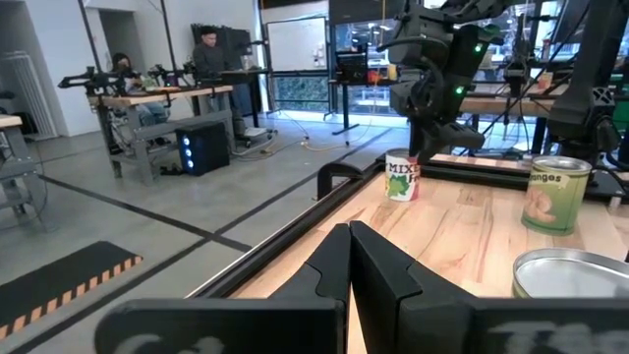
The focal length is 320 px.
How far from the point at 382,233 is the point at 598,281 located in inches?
12.90

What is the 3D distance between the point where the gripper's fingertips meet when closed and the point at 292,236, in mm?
370

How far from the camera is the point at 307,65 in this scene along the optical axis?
17.770ft

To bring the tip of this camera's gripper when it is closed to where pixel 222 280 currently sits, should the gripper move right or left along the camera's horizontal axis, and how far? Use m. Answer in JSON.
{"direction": "left", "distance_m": 0.121}

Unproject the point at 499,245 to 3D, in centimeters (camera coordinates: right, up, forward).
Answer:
(25.3, -9.0, 43.8)

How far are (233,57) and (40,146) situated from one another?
11.655 feet

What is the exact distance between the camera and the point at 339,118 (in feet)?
17.958

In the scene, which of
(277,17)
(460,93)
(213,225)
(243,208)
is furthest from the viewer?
(277,17)

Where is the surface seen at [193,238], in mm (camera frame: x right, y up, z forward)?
(-862, -403, 2199)

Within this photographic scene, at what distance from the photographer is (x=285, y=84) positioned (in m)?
5.649

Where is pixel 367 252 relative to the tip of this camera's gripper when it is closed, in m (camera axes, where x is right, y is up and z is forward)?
(0.002, 0.001, -0.029)

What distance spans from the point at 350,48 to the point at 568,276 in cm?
501.6

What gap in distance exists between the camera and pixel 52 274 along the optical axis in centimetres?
187.7

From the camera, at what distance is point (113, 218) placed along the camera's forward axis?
254.7 centimetres

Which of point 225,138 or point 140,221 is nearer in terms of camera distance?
point 140,221

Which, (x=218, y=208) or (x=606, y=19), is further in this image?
(x=218, y=208)

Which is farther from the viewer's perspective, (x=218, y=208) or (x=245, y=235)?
(x=218, y=208)

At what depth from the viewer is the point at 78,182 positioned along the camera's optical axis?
11.247 ft

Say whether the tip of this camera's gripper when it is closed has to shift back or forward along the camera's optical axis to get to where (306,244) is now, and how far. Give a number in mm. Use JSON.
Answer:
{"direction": "forward", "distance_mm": 354}

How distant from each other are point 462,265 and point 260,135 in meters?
4.183

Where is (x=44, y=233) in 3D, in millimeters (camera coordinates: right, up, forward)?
(-2047, -400, 2361)

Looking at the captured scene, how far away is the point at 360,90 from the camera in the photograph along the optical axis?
513.0 centimetres

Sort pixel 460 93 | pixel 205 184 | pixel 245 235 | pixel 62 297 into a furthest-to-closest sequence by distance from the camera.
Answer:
pixel 205 184 > pixel 245 235 > pixel 62 297 > pixel 460 93

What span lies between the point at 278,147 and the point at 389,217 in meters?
3.901

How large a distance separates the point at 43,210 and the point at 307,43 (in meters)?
4.267

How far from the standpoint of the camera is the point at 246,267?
1.294 ft

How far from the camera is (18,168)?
2211mm
